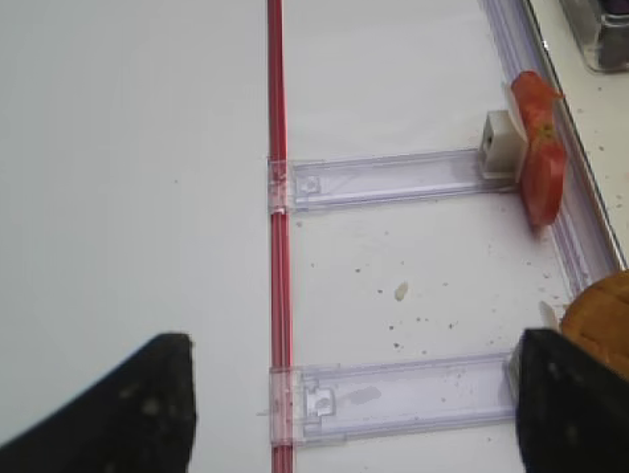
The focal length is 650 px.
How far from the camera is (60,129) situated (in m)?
0.456

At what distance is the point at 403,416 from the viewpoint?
32.7 cm

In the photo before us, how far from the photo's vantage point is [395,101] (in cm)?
44.2

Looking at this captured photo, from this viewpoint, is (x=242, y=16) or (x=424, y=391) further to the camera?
(x=242, y=16)

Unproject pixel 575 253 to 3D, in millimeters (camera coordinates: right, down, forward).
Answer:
(149, 10, 364)

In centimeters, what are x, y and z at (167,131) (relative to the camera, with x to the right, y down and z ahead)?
(-9.9, -7.1, 44.6)

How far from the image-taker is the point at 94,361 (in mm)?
360

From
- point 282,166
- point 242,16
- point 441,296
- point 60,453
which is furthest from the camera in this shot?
point 242,16

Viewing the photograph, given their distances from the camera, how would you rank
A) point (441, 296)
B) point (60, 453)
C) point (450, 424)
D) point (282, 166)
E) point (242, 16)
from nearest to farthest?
point (60, 453)
point (450, 424)
point (441, 296)
point (282, 166)
point (242, 16)

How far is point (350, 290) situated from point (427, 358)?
0.058 m

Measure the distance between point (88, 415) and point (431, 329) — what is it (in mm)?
280

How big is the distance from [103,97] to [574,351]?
428 mm

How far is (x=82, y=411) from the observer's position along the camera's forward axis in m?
0.091

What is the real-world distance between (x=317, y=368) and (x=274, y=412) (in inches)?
1.22

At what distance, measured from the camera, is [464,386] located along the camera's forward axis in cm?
33.1

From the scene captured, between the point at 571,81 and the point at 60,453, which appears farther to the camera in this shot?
the point at 571,81

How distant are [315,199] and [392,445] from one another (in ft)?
0.511

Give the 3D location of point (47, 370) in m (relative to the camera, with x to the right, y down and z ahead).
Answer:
(-0.143, 0.071, 0.360)

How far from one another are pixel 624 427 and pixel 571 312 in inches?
10.02

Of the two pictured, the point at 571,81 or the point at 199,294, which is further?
the point at 571,81

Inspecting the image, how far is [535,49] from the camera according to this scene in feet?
1.478

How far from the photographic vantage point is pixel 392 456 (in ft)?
1.040

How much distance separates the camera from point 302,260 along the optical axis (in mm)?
382
